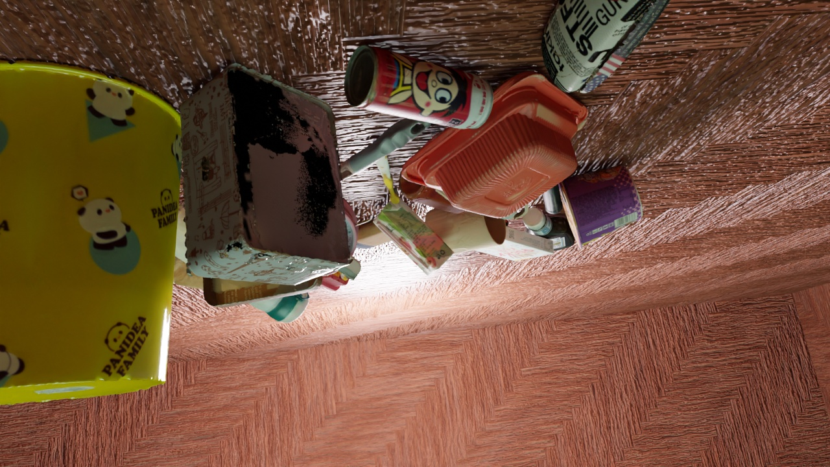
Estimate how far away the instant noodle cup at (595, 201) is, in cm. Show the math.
Edges: (566, 216), (635, 186)
Physical span across the line of sight ≈ 11.1 cm
Span in pixels = sqrt((635 - 566)^2 + (216 - 186)^2) = 75 px
Focal length ≈ 600 px
Depth = focal length * physical span / span in pixels = 600 * 11.1 / 75 = 88.8 cm
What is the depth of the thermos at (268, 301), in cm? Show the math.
Edges: (175, 239), (306, 308)
Physical span across the line of sight ≈ 20.7 cm
Span in pixels = sqrt((306 - 175)^2 + (308 - 239)^2) = 148 px
Depth = focal length * physical span / span in pixels = 600 * 20.7 / 148 = 83.9 cm
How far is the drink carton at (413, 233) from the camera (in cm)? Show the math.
Edges: (383, 207), (443, 264)
Physical span across the line of sight ≈ 12.4 cm
Span in pixels = sqrt((443 - 383)^2 + (264 - 207)^2) = 83 px
Depth = focal length * physical span / span in pixels = 600 * 12.4 / 83 = 89.6 cm
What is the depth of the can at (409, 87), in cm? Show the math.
Edges: (346, 71), (492, 107)
Physical span across the line of sight ≈ 13.7 cm
Span in pixels = sqrt((492 - 346)^2 + (107 - 71)^2) = 150 px
Depth = focal length * physical span / span in pixels = 600 * 13.7 / 150 = 54.8 cm
